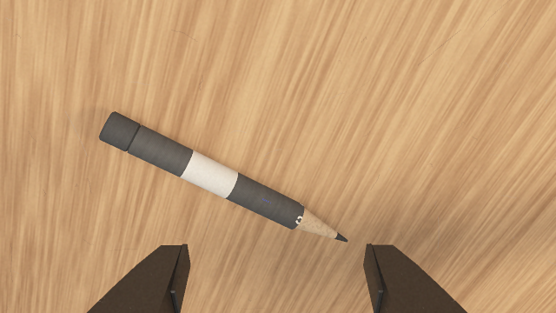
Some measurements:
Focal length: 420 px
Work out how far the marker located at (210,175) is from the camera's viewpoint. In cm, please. 21.5 cm
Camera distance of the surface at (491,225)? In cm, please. 26.0 cm
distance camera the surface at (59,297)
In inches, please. 10.9 in
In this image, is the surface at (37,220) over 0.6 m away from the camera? No
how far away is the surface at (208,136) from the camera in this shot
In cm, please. 22.1 cm
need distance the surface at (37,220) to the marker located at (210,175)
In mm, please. 112 mm
